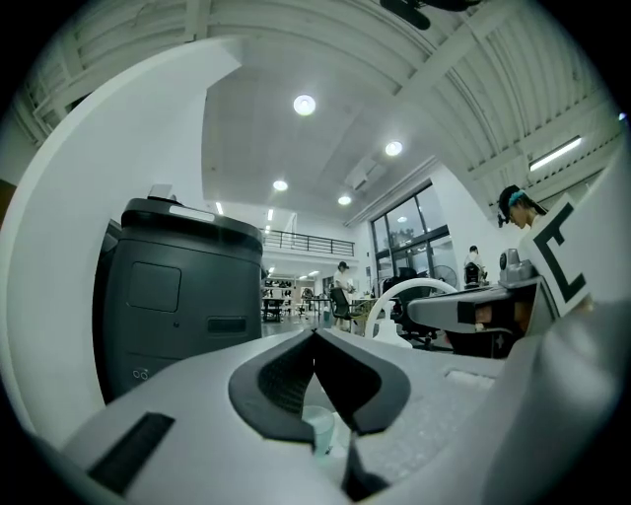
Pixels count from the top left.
Which is at a greater distance from the camera, pixel <345, 139> or pixel <239, 305>? Pixel <345, 139>.
Which is at a greater distance from the camera, pixel <342, 141> or pixel <268, 357>? Pixel <342, 141>.
Which is at a greater distance from the camera, pixel <401, 196> or pixel <400, 157>? Pixel <401, 196>.
What distance separates pixel <433, 137> from the camera in feet? 9.7 feet.
If I drew a straight line from pixel <239, 305> to pixel <345, 139>, how long would it be in feet? 15.4 feet.
Give the 3D distance separating pixel <268, 357> and pixel <342, 141>. Report lengths in feet. 15.9 feet.
